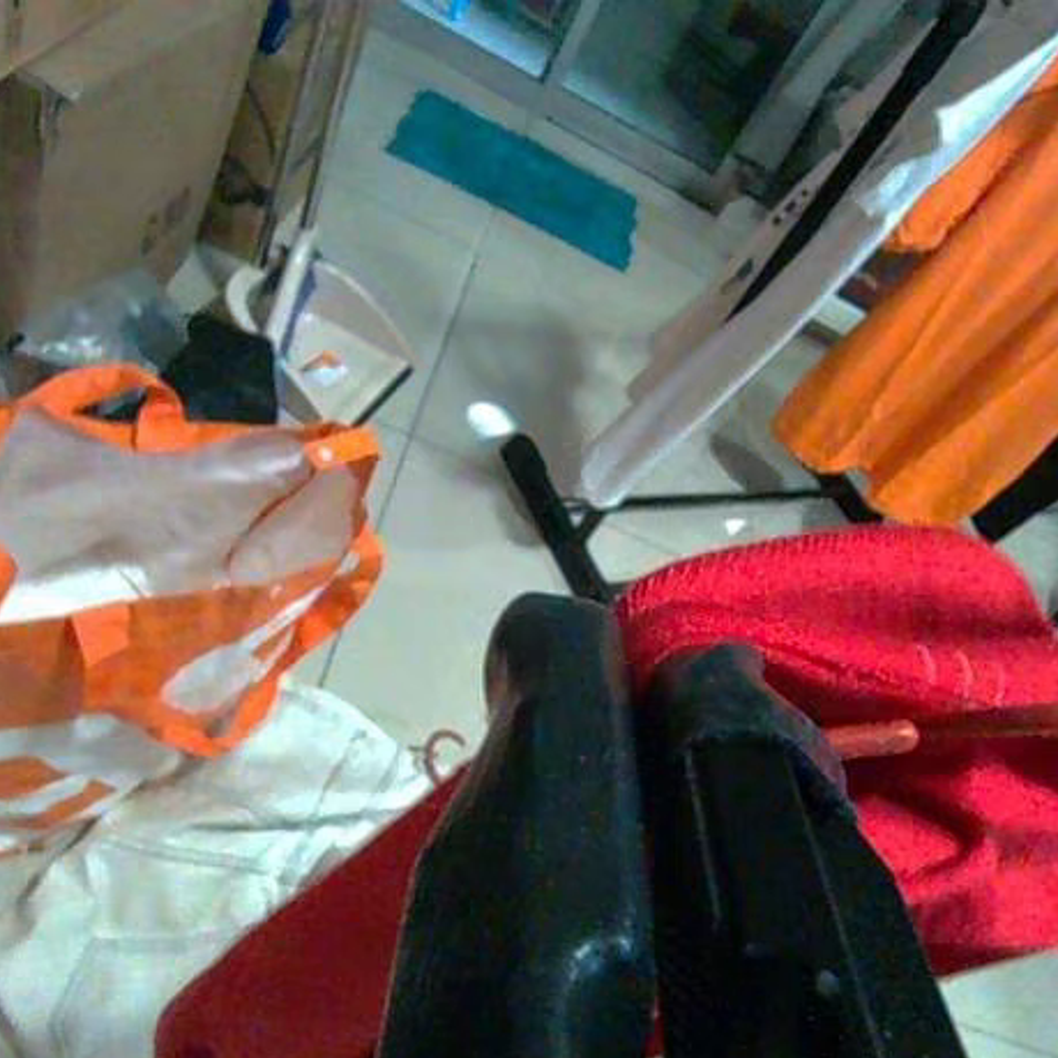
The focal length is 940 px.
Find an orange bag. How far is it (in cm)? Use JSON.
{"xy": [109, 579], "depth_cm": 85.1}
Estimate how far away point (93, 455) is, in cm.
66.2
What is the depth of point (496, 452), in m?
1.278
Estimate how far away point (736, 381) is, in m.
0.941
